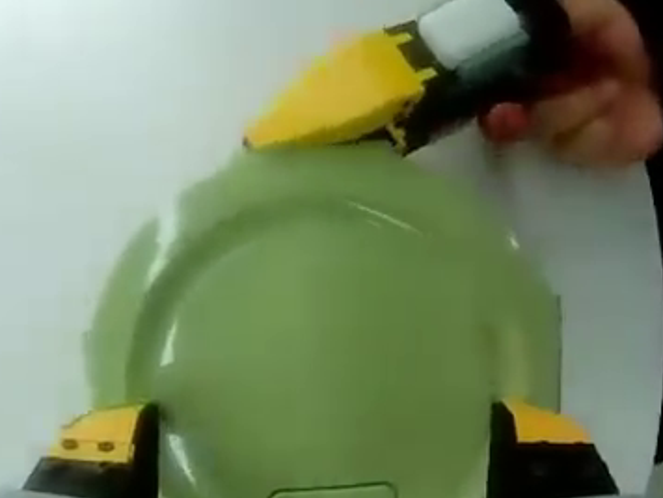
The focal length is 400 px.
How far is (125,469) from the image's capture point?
72 millimetres

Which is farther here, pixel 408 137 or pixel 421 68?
pixel 408 137

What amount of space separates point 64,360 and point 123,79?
0.172 meters

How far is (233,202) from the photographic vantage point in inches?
4.99

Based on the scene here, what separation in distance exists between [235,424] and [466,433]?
0.263 ft

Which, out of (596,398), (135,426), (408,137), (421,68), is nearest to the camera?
(135,426)

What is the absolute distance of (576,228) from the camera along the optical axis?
0.202 metres

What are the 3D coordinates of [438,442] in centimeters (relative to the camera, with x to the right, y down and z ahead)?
(3.8, 6.7, 12.2)

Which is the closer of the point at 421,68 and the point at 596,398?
the point at 421,68

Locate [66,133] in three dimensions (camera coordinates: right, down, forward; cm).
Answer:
(-16.3, -7.2, 19.6)

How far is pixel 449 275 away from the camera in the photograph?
5.21 inches

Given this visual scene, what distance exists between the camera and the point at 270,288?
0.416 feet

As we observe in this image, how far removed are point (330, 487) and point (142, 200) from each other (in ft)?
0.546

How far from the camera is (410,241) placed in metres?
0.133

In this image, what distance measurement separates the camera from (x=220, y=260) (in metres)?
0.127

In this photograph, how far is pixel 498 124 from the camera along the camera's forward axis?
14.9 centimetres

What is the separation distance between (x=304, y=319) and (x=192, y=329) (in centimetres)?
3.7

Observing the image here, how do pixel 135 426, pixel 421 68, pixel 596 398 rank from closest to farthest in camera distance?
1. pixel 135 426
2. pixel 421 68
3. pixel 596 398

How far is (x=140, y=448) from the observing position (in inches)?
3.35

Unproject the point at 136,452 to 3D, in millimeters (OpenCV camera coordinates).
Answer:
(-49, 52, 81)

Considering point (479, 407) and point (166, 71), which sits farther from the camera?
point (166, 71)

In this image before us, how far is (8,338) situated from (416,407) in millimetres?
234

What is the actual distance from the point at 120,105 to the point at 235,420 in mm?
189
